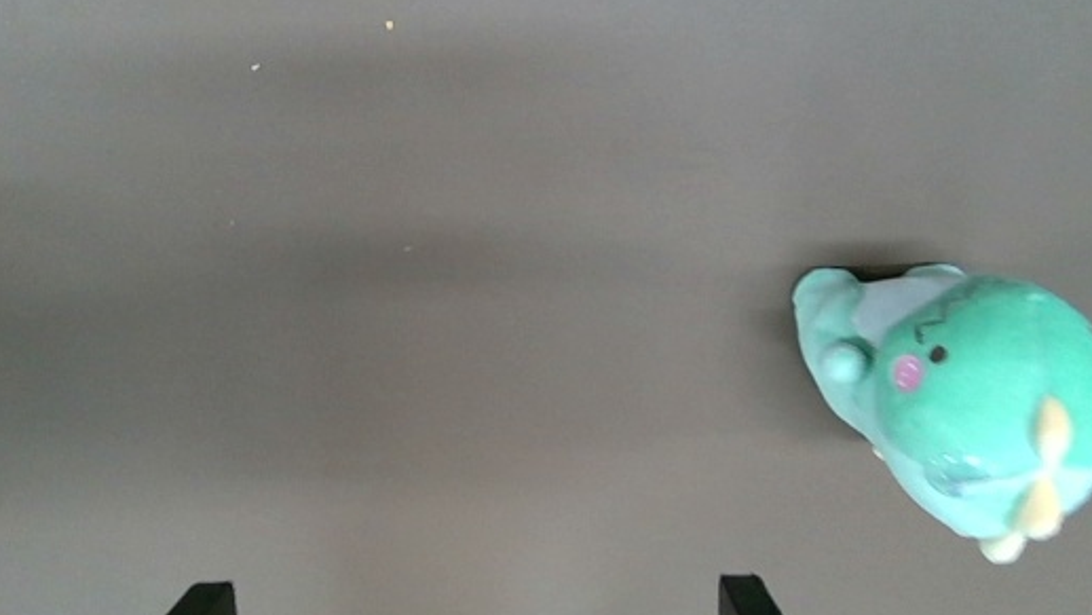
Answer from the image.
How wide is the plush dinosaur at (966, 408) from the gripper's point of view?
Roughly 14.8 centimetres.
